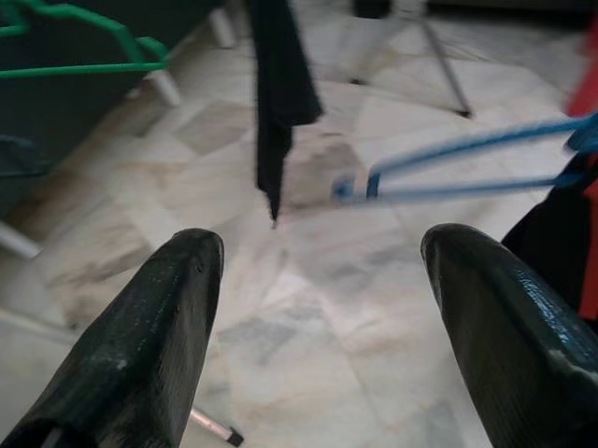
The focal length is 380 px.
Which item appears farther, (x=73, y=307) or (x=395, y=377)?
(x=73, y=307)

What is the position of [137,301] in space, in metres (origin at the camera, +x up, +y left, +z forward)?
(-0.013, 0.028, 0.065)

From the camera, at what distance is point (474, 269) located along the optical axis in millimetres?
76

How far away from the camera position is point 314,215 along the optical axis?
1038 mm

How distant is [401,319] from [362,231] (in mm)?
245

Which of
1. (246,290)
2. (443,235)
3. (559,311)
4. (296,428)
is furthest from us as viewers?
(246,290)

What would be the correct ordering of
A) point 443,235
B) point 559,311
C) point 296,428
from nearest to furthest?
point 559,311, point 443,235, point 296,428

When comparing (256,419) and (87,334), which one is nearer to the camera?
(87,334)

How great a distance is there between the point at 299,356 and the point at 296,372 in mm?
36

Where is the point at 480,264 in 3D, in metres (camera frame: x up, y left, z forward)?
(-0.008, -0.036, 0.075)

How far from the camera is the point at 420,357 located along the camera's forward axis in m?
0.812

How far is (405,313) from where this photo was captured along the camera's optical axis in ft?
2.826

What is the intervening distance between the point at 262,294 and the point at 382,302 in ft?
0.968

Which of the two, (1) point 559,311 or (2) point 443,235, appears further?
(2) point 443,235

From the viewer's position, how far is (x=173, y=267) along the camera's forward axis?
0.237ft

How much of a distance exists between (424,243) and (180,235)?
6.5cm

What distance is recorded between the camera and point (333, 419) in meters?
0.782

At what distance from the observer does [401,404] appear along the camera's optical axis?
77.4 centimetres

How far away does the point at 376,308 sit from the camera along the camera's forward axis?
2.877ft

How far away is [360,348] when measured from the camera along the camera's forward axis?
0.842 m

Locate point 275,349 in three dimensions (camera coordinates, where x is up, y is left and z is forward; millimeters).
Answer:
(-287, 62, 873)

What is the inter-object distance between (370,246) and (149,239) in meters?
0.643
